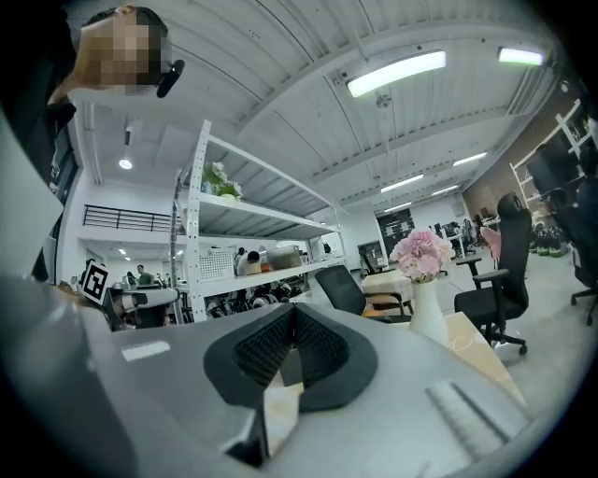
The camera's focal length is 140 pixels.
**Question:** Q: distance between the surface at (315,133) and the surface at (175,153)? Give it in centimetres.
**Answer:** 339.1

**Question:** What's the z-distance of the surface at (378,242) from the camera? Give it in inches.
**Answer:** 186.8

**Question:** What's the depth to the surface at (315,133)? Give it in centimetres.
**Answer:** 194.6

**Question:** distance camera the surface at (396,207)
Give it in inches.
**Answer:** 169.4

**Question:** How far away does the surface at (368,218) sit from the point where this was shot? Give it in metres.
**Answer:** 5.022

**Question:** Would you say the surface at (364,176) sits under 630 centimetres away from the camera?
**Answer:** yes

